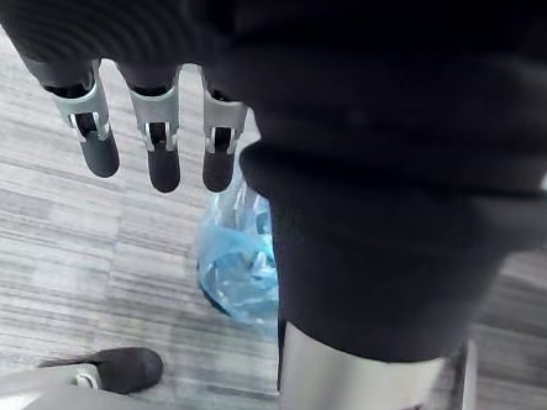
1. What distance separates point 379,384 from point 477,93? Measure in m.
My estimate is 0.056 meters.
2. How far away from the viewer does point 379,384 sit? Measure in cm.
7.6 centimeters or so.
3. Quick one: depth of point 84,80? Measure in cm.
Its depth is about 10.2 centimeters.
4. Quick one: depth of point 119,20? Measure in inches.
That's 2.5 inches.
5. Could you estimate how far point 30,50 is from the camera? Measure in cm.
Close to 7.6 centimeters.
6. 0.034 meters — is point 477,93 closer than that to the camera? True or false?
false
